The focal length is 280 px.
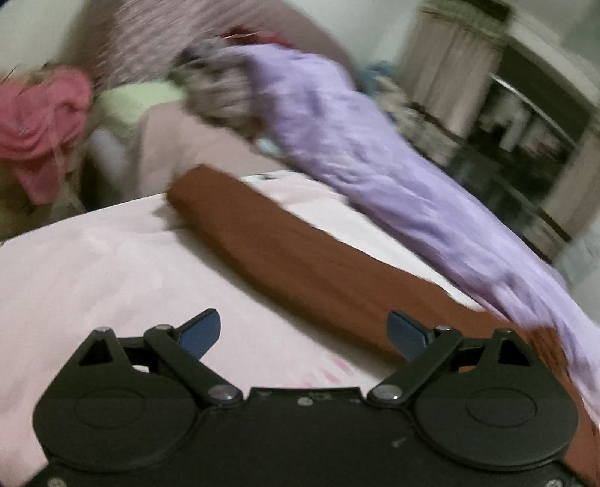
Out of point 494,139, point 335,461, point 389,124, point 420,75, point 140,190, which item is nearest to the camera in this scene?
point 335,461

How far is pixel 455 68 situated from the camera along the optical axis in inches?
71.71

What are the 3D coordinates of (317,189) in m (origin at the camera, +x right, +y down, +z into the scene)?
(0.017, -0.099, 0.512)

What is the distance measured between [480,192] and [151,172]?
12.074 feet

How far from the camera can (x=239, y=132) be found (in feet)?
1.979

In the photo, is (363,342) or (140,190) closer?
(363,342)

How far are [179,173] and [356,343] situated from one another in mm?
438

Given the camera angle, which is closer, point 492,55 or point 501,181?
point 492,55

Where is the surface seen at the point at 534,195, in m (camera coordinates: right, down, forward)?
(2.793, -0.587, 2.566)

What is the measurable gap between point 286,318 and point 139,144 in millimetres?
499

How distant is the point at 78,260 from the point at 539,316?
0.821 m

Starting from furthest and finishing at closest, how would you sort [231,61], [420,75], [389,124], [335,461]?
[420,75] → [389,124] → [231,61] → [335,461]

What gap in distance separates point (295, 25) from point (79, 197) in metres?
1.166

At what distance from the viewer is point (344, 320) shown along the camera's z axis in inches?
9.82

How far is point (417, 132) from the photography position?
207.9 cm

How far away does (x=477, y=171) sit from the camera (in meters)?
3.047

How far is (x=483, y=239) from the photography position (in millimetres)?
646

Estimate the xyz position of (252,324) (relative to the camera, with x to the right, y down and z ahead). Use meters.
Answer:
(-0.047, 0.070, 0.230)

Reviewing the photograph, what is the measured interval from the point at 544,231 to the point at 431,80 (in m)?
1.701

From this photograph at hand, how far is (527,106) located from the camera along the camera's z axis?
201.2cm

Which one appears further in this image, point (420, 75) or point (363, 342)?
point (420, 75)

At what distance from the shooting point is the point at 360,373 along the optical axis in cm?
23.7

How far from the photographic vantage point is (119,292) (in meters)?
0.182
